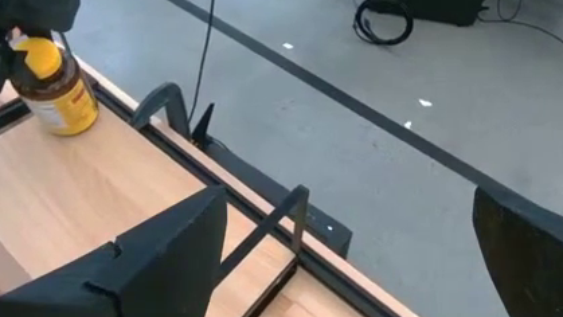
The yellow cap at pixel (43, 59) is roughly 37 mm across.
